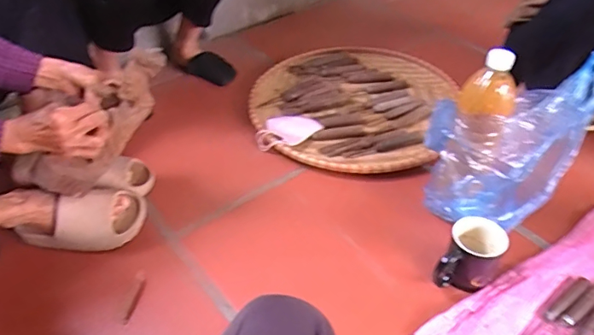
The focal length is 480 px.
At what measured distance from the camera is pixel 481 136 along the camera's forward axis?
77.9cm

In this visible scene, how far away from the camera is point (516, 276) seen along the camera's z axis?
2.590 ft

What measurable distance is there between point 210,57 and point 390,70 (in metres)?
0.486

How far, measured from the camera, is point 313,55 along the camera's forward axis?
53.05 inches

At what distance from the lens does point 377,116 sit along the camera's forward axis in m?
1.137

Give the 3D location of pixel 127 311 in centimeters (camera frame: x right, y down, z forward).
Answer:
(-26.9, 22.9, 76.3)

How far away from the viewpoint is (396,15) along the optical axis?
1612 mm

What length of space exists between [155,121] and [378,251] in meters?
0.588

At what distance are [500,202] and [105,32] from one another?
2.919ft

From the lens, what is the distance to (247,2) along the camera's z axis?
148.1 cm

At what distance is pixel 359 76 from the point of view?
1277mm

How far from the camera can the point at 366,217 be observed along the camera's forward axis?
0.904 meters

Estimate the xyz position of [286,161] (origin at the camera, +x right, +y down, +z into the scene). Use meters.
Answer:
(-0.023, -0.012, 1.056)

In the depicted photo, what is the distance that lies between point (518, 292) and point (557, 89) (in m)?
0.327

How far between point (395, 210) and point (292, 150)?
0.253 meters

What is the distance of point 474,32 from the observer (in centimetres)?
149.3

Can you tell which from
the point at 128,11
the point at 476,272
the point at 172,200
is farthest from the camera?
the point at 128,11

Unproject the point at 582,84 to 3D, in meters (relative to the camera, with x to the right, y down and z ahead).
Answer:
(0.438, -0.128, 0.736)

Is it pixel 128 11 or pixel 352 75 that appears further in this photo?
pixel 352 75

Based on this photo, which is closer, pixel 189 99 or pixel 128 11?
pixel 128 11

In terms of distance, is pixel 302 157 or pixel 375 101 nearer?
pixel 302 157

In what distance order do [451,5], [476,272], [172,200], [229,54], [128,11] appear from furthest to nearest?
[451,5]
[229,54]
[128,11]
[172,200]
[476,272]

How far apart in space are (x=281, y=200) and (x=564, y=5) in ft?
1.980
